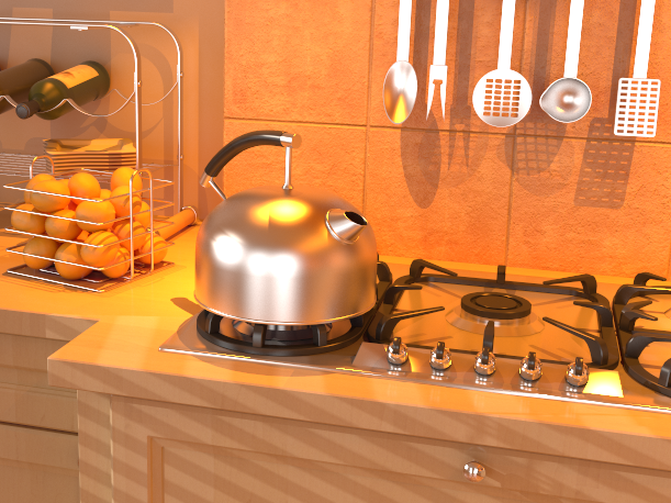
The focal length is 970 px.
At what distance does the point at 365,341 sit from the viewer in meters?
1.26

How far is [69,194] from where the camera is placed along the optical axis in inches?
57.5

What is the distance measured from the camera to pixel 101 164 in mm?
1675

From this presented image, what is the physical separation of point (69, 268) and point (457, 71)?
692 mm

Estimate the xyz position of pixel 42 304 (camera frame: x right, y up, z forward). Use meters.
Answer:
(-0.42, -0.08, 1.36)

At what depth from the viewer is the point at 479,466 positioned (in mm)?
1080

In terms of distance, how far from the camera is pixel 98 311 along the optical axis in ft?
4.40

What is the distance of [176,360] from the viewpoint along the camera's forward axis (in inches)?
46.3

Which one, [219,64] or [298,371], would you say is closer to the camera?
[298,371]

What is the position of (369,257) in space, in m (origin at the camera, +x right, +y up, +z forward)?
(0.04, -0.01, 1.24)

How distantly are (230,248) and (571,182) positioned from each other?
66 cm

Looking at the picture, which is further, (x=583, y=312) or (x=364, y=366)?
(x=583, y=312)

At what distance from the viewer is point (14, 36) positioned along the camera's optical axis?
190 cm

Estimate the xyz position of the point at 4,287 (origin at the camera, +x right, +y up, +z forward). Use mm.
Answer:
(-495, -54, 1432)

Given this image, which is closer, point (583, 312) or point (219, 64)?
point (583, 312)

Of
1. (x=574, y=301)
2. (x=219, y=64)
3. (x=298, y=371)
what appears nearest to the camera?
(x=298, y=371)

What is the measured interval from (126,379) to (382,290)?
1.45 ft

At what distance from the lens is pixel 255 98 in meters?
1.67

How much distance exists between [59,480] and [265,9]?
2.72 feet

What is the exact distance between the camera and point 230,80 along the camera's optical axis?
66.0 inches

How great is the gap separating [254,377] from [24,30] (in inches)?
42.9

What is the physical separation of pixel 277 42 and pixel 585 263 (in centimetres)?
63

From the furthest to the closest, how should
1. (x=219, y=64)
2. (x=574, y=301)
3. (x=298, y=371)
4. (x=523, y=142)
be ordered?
(x=219, y=64) → (x=523, y=142) → (x=574, y=301) → (x=298, y=371)
